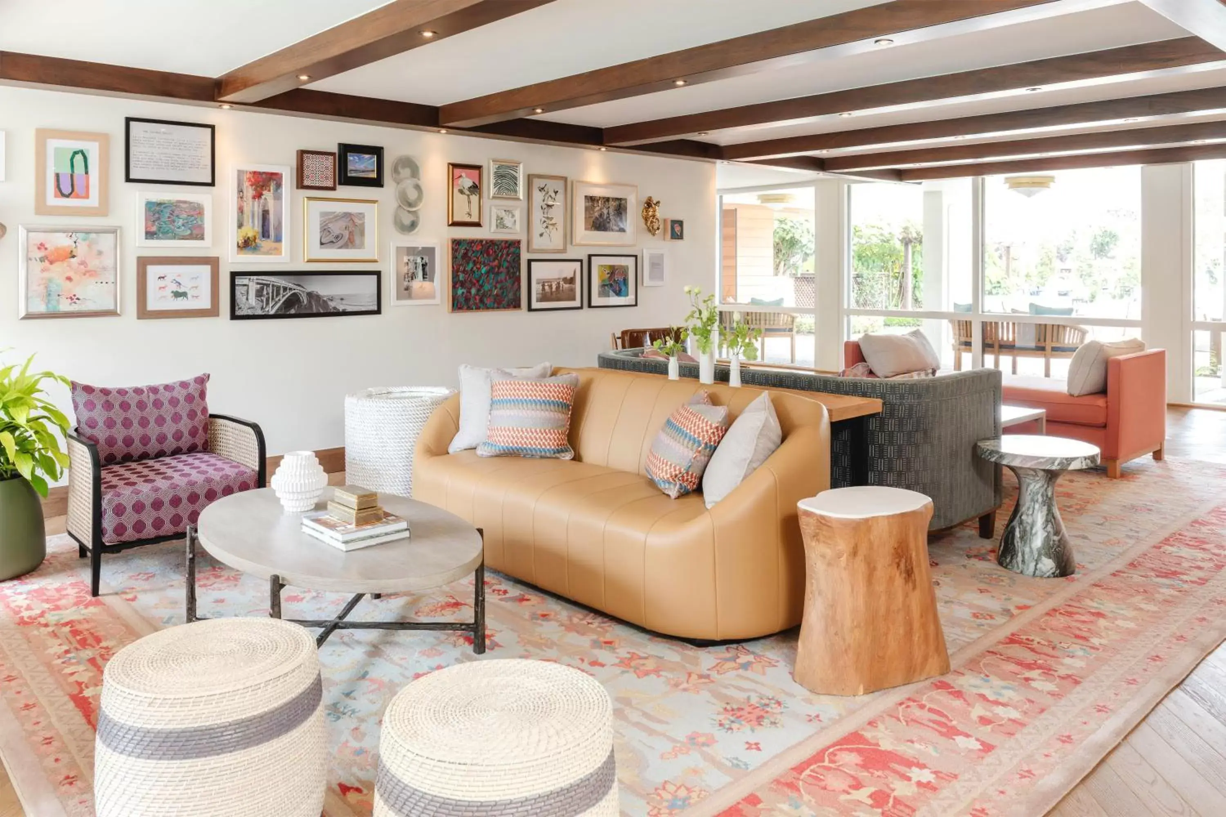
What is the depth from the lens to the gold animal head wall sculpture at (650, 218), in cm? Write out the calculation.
Opposite edges: (649, 196), (652, 236)
Physical size across the line of sight: about 35.6 cm
Apparent size = sqrt((652 - 649)^2 + (236 - 196)^2) = 40 px
Focal length: about 950 px
Depth = focal length * physical size / apparent size = 950 * 35.6 / 40 = 845.5 cm
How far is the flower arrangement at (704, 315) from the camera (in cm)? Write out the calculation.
Opposite edges: (700, 289), (700, 352)
Physical size across the line of sight: about 30.4 cm
Apparent size = 352 - 289 = 63 px
Depth = focal length * physical size / apparent size = 950 * 30.4 / 63 = 458.4 cm
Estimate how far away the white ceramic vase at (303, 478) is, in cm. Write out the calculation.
Opposite edges: (299, 450), (299, 512)
Physical size across the line of sight: about 23.9 cm
Apparent size = 512 - 450 = 62 px
Depth = focal length * physical size / apparent size = 950 * 23.9 / 62 = 366.2 cm
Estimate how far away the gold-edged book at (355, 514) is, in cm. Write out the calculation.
Opposite edges: (326, 507), (384, 515)
Physical size across the line of sight: about 20.7 cm
Apparent size = sqrt((384 - 326)^2 + (515 - 507)^2) = 59 px
Depth = focal length * physical size / apparent size = 950 * 20.7 / 59 = 333.3 cm
